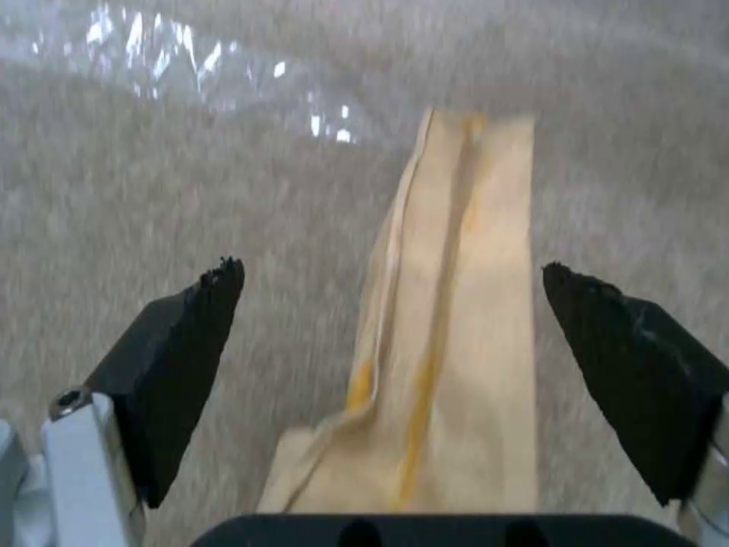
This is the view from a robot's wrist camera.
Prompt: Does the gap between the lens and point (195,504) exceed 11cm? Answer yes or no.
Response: yes

